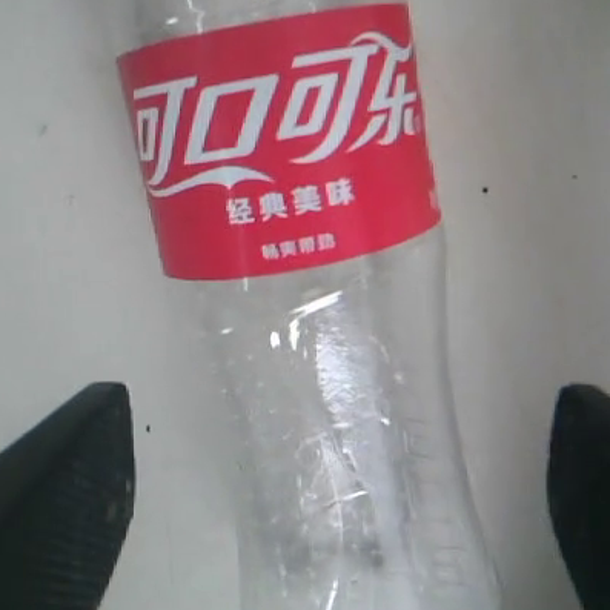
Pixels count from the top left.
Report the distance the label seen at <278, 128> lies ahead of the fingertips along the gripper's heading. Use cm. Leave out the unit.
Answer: 3.4
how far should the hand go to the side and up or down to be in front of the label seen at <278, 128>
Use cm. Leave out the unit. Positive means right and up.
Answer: (-1.2, 4.3)
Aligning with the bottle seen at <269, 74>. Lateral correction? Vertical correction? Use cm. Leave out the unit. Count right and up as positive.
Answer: (-1.4, 5.2)
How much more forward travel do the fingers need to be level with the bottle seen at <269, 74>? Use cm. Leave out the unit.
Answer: 3.6
